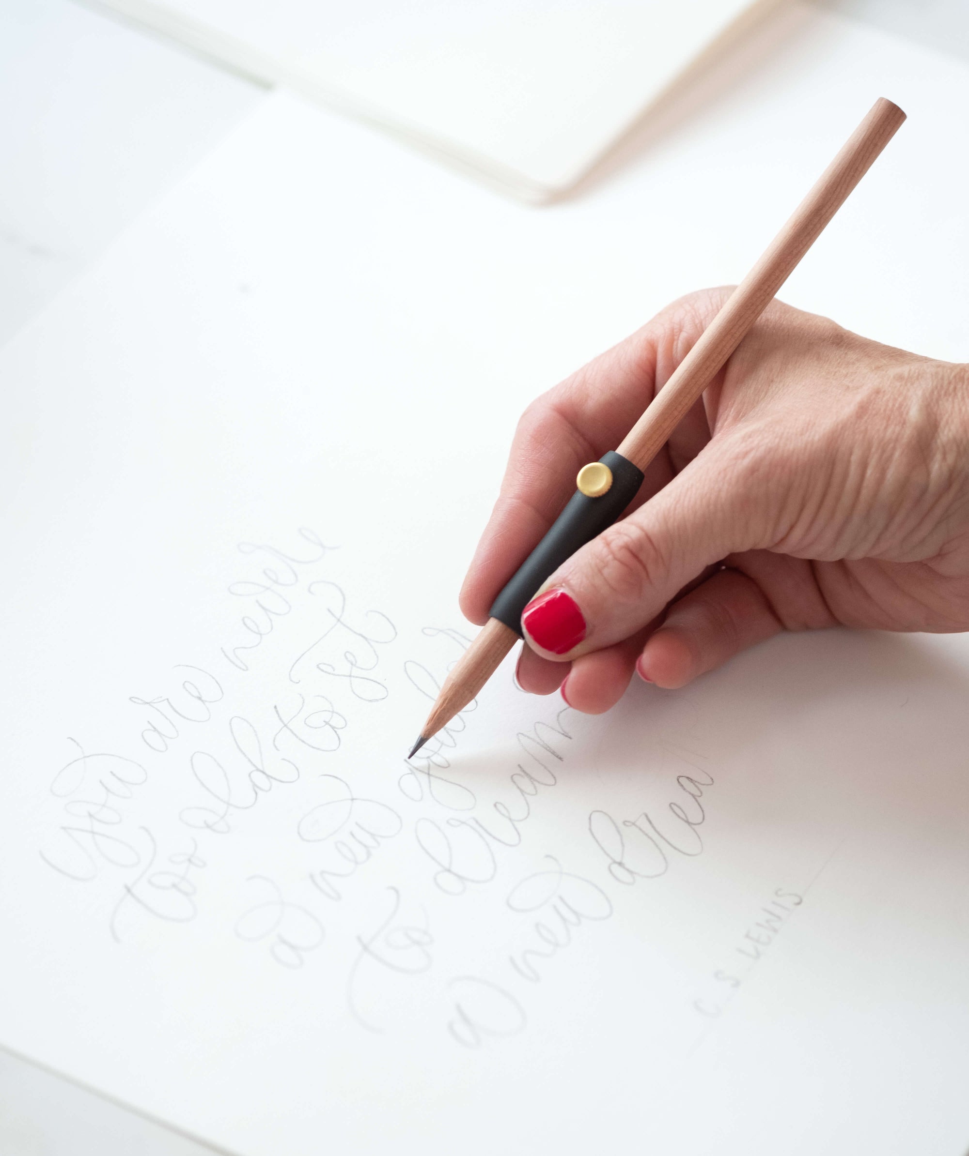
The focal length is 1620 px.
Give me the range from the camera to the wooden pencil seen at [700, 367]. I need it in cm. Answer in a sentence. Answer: That's 32.9 cm.
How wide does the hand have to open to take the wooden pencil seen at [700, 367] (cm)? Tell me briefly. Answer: 0.7 cm or so.
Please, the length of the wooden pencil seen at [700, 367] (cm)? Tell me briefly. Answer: Somewhere around 16.5 cm.
